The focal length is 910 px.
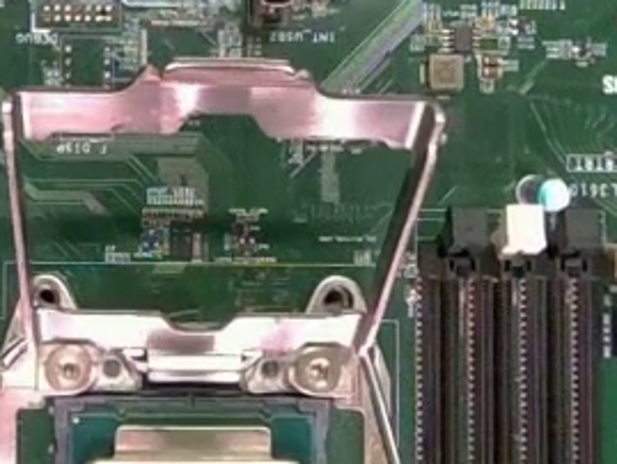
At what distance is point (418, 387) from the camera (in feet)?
0.594

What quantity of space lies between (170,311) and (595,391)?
8.0 cm

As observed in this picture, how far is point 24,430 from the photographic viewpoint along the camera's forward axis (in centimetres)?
16.7

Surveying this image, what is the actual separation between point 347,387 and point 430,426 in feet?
0.060

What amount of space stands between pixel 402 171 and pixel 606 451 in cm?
6.3

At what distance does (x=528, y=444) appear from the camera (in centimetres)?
18.3

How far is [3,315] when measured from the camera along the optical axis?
16.8cm

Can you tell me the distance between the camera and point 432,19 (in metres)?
0.182

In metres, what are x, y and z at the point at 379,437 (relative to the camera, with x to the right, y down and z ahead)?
(0.013, 0.038, 0.179)

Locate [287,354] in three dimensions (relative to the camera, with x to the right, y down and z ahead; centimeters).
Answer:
(-0.4, 2.2, 17.0)

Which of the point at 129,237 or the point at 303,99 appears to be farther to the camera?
the point at 129,237

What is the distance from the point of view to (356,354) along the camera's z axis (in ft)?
0.572

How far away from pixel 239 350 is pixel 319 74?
2.17 inches

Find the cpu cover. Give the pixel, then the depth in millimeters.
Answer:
[212,88], 119 millimeters

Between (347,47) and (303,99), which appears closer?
(303,99)

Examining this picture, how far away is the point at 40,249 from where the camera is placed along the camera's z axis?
169mm

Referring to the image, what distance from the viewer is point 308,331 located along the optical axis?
0.560ft
